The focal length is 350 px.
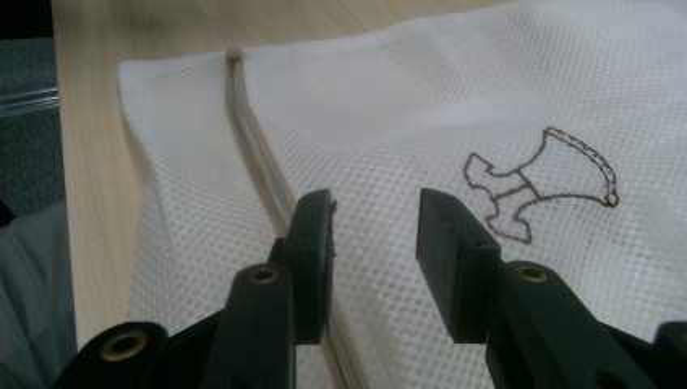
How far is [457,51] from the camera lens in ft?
0.878

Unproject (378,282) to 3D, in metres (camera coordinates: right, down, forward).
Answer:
(0.016, 0.039, 0.156)

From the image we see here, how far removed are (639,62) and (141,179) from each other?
13.83 inches

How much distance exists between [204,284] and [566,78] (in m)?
0.269

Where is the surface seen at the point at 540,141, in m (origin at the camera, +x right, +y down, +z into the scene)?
(0.119, -0.032, 0.211)

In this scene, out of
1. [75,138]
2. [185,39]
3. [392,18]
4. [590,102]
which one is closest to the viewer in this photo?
[75,138]

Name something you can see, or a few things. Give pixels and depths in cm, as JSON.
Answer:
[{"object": "zipper", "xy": [255, 133], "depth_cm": 21.5}]

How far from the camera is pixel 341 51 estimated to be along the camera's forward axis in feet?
0.892

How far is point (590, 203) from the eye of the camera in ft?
0.613

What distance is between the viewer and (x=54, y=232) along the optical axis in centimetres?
23.3

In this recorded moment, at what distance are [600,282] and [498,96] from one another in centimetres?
13.0

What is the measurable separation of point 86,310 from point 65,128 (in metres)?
0.121

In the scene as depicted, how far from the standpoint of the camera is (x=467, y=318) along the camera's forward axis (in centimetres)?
7.7

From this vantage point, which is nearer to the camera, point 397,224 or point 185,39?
point 397,224

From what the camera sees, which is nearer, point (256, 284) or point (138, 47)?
point (256, 284)

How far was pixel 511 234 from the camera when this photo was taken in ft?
0.579

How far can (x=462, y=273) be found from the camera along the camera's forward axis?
0.074m

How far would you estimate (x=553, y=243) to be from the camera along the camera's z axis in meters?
0.176
